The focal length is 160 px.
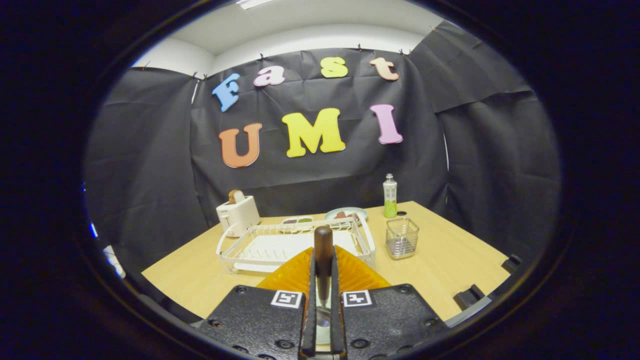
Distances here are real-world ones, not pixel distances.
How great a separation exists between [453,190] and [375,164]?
624mm

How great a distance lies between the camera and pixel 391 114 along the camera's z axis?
0.867 m

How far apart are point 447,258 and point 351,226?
0.370 m

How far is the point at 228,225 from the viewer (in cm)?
56.3

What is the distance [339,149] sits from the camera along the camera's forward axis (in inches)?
35.69

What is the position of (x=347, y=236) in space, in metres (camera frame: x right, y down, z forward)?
(0.079, 0.205, 0.525)

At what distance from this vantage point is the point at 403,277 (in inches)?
10.91

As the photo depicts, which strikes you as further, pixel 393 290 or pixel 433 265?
pixel 433 265

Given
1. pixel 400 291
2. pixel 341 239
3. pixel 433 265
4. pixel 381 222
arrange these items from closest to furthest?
pixel 400 291
pixel 433 265
pixel 341 239
pixel 381 222

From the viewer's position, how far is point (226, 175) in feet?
2.929

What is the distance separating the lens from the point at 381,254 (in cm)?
40.1

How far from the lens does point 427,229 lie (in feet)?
1.580

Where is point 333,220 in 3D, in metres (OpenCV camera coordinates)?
(0.032, 0.153, 0.578)

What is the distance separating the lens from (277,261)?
30.5cm

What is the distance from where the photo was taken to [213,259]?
39.0cm

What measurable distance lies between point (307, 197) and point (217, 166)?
643 millimetres

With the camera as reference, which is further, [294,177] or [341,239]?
[294,177]

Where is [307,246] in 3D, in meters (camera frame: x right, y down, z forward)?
(-0.054, 0.225, 0.475)

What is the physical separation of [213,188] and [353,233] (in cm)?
93.3

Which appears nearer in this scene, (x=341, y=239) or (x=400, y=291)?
(x=400, y=291)

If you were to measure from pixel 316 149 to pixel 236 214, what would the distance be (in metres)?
0.582

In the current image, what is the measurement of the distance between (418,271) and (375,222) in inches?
14.94

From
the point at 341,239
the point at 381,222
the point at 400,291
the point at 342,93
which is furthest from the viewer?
the point at 342,93
